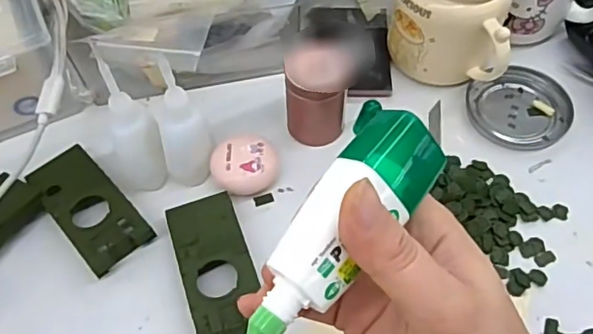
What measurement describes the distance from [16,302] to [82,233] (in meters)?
0.059

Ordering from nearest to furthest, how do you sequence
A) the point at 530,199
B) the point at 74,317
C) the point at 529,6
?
the point at 74,317
the point at 530,199
the point at 529,6

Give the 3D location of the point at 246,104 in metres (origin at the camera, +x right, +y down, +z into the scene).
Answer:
(-0.047, -0.059, 0.519)

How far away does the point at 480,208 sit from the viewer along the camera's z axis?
0.377 metres

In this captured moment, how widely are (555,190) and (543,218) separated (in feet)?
0.087

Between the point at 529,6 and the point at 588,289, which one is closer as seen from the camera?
the point at 588,289

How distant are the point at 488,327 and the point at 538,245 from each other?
20.8 cm

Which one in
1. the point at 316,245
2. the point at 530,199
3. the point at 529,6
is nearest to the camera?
the point at 316,245

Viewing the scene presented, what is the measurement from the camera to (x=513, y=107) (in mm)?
435

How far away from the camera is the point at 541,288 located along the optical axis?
35.2cm

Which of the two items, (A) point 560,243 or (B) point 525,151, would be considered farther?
(B) point 525,151

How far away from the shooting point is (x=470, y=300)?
17.9cm

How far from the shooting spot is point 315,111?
1.283ft

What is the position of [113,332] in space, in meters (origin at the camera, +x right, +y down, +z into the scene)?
(-0.115, 0.104, 0.344)

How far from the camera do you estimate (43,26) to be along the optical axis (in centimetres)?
38.6

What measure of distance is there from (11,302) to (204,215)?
0.135 meters

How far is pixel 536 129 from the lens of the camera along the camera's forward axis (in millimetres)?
423

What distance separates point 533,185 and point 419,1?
0.513 feet

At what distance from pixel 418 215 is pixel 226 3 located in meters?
0.237

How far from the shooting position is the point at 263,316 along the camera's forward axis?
182mm

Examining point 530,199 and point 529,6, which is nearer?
point 530,199

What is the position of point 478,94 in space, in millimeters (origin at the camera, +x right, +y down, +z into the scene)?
(147, -59, 441)

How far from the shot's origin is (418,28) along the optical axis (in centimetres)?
40.5
